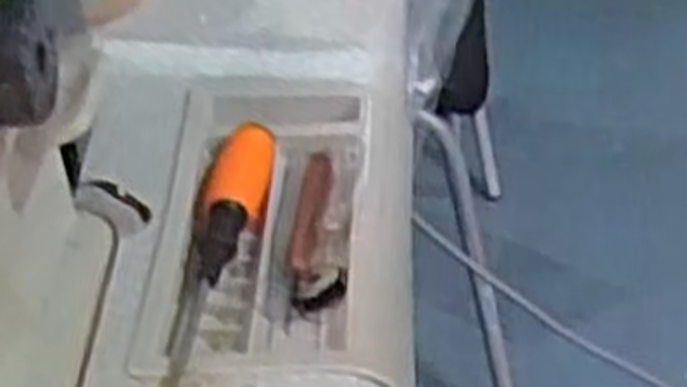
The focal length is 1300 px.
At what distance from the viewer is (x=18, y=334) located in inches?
19.49

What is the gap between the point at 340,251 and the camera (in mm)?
524

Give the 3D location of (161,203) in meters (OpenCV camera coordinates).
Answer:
(-0.075, 0.004, 0.553)

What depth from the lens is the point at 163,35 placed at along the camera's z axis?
65.8cm

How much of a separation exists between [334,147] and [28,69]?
0.557 ft

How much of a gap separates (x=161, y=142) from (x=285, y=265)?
10.5cm

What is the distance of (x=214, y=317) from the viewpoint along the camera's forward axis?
0.518 meters

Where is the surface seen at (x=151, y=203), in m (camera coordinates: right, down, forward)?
(-0.079, 0.004, 0.555)

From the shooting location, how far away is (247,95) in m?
0.613

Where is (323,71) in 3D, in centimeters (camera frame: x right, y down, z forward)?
(-0.9, -5.8, 62.6)

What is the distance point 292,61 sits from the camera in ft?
2.077

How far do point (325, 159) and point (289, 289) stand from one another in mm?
72

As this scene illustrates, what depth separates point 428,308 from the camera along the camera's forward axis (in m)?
1.427

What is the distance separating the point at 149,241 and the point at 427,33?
2.046 feet

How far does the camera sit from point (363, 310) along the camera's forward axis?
488 millimetres

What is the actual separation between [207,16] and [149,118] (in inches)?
3.48

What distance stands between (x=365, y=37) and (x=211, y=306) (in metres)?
0.185

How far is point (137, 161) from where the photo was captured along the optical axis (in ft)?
1.895
